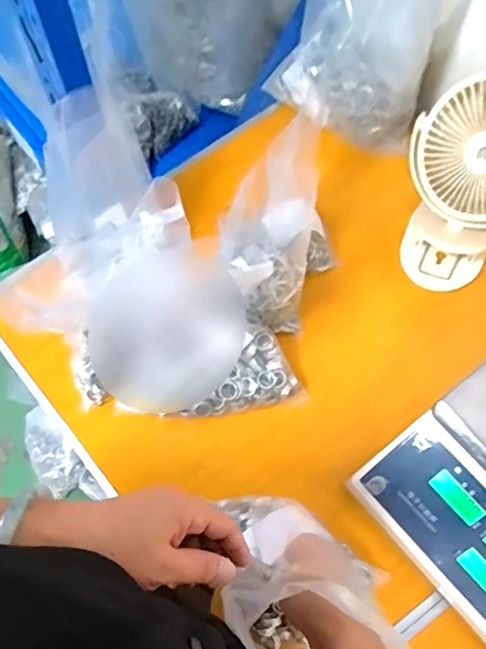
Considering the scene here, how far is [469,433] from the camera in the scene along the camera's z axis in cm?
48.8

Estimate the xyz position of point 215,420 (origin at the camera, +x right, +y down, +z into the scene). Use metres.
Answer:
(-0.031, 0.116, 0.591)

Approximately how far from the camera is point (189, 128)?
944 millimetres

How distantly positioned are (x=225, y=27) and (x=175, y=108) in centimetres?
13.1

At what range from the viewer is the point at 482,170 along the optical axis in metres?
0.608

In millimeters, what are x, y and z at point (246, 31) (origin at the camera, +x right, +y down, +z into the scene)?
(4, -367, 871)

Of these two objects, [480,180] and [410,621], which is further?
[480,180]

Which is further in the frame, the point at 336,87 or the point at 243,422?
the point at 336,87

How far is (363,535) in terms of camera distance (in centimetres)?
52.6

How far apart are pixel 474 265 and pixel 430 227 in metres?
0.071

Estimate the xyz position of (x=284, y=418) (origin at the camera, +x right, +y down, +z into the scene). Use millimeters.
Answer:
(47, 116, 599)

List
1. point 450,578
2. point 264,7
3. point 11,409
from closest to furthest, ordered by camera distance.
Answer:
point 450,578
point 264,7
point 11,409

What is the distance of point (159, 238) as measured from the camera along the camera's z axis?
1.617 ft

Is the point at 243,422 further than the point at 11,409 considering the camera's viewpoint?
No

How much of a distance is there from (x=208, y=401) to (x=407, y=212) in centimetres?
35.2

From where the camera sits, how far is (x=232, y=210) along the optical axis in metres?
0.545

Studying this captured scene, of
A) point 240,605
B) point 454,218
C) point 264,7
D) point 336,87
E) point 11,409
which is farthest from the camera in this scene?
point 11,409

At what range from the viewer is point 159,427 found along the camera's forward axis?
590mm

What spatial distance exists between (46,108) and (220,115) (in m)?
0.332

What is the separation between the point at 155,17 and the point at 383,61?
1.148ft

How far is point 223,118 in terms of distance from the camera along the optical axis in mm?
950

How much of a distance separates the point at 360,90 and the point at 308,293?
0.233m

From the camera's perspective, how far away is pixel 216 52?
34.72 inches
